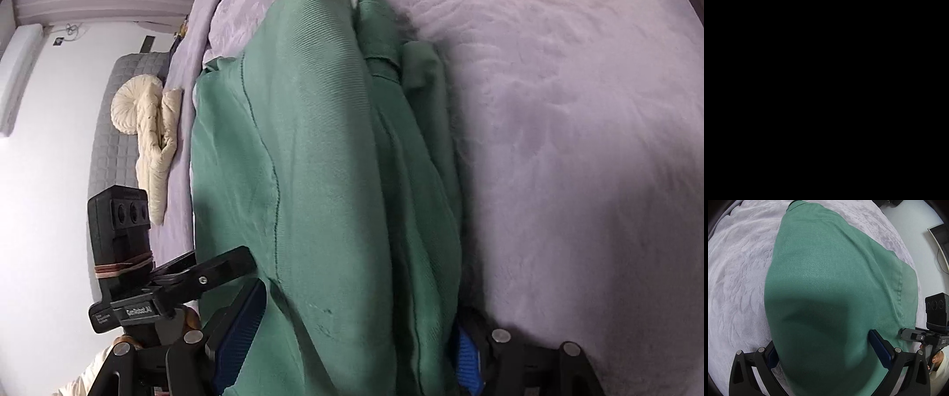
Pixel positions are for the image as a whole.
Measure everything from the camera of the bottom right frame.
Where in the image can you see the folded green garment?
(828, 278)

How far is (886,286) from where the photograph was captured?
0.126 meters

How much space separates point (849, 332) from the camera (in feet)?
0.285

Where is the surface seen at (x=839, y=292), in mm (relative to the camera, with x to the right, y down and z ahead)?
(9, -9, 82)

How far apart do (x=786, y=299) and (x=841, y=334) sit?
0.057 meters

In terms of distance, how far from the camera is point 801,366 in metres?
0.066

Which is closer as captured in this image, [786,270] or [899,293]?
[786,270]

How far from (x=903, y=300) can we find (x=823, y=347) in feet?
0.575

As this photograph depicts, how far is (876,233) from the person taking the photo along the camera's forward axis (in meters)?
0.202

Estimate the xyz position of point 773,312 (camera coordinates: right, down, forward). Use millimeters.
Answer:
(-48, 8, 70)

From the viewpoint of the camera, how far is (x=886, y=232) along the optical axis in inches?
8.64

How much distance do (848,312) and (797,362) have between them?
0.066m

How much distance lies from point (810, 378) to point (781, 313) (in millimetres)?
68

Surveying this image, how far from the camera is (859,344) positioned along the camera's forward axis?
0.306 ft

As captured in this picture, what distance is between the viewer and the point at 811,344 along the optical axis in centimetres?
7.3

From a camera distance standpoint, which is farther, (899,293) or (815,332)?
(899,293)

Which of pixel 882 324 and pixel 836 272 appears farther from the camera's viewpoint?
pixel 882 324

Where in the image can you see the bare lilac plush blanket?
[735, 284]

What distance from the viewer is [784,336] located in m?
0.068
